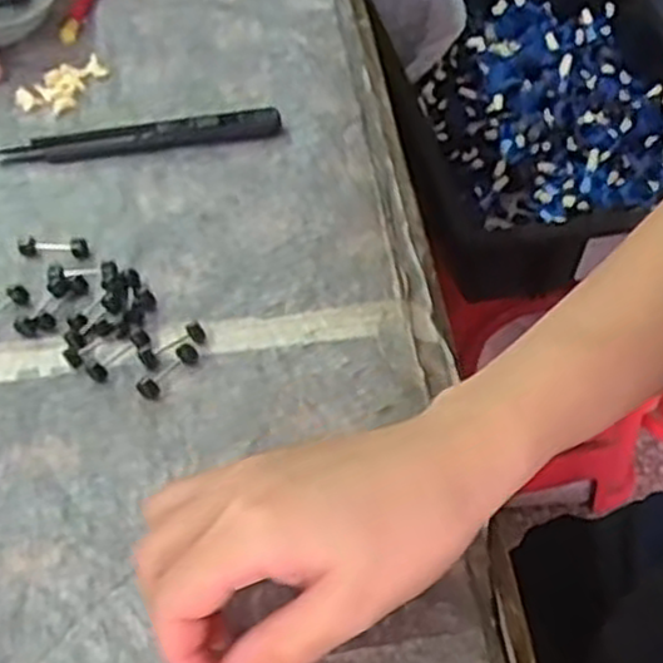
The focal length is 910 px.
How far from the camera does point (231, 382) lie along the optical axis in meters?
0.390

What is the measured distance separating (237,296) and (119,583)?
146mm

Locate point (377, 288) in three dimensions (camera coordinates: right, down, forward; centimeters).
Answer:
(2.2, -1.8, 42.5)

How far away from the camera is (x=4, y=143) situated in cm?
50.0

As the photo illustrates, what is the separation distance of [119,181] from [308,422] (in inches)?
6.94

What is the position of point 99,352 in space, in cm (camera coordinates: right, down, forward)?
(-9.6, 1.1, 40.2)

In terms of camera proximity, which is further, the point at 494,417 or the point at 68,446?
the point at 68,446

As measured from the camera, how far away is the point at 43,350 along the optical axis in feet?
1.336

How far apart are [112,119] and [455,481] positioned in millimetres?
313

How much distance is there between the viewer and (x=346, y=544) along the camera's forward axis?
26.6 cm

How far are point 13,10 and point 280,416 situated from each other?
33.4cm

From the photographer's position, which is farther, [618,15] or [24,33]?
[618,15]

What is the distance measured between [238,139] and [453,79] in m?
0.492

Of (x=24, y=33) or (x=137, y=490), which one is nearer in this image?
(x=137, y=490)

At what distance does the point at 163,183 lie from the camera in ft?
1.562

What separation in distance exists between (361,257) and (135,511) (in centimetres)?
16.1

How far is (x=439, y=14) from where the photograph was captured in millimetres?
998

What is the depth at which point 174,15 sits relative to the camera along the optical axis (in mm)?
579

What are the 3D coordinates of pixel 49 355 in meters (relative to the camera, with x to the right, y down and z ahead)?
(-0.117, 0.012, 0.405)

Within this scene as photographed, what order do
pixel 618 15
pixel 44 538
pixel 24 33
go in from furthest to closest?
pixel 618 15 > pixel 24 33 > pixel 44 538

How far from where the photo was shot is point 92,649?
315mm

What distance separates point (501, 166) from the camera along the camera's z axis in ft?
2.831

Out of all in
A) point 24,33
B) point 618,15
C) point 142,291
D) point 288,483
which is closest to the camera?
point 288,483
